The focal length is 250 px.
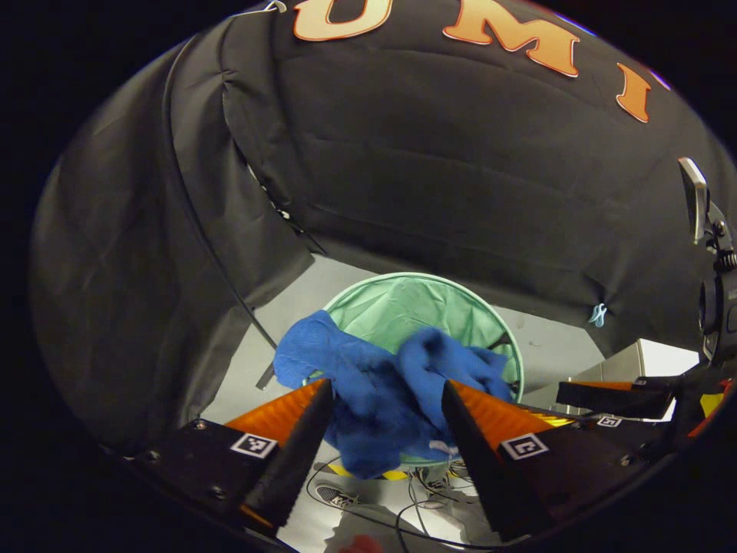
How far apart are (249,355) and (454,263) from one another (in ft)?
2.668

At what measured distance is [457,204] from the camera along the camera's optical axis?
61.3cm

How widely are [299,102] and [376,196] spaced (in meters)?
0.403

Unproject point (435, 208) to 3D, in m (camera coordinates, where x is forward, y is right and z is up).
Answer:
(0.645, 0.185, 0.218)

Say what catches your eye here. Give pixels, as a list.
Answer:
- round green laundry hamper (415, 307)
- crumpled blue garment (378, 384)

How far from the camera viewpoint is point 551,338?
2.501 feet

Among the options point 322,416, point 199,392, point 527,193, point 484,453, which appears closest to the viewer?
point 484,453

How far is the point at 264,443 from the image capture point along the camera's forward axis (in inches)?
2.67

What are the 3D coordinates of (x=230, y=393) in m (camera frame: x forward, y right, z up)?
(0.692, -0.512, -0.472)

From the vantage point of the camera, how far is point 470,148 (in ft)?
1.581

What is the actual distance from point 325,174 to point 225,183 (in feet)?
1.013

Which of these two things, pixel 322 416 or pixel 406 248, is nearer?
pixel 322 416

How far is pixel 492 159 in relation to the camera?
48.1cm

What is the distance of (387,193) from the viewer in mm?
659

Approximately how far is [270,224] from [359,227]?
0.305 metres

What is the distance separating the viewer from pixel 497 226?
2.029ft

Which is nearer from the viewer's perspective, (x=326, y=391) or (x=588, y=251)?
(x=326, y=391)

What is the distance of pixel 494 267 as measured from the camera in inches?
28.80
